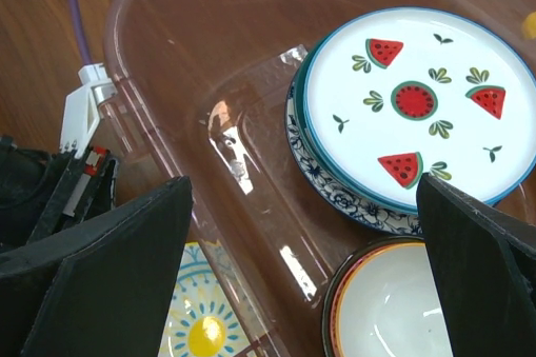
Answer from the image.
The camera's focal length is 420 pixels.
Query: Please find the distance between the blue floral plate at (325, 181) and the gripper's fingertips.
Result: 20.5 centimeters
